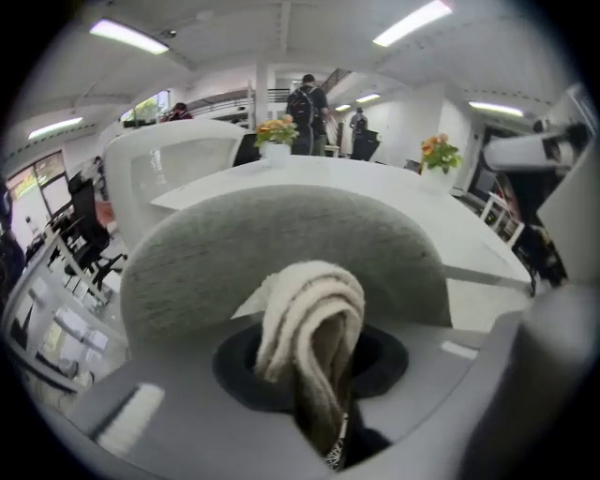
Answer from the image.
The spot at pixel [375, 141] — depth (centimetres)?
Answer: That's 194.0 centimetres.
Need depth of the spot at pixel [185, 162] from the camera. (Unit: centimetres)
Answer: Approximately 25.3 centimetres.
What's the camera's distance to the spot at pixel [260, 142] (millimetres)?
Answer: It's 333 millimetres away.
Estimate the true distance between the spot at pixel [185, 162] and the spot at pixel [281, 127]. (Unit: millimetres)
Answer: Somewhere around 255 millimetres.
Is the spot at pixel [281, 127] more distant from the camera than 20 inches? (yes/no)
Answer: no
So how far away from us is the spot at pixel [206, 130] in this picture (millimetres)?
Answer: Maybe 234 millimetres.
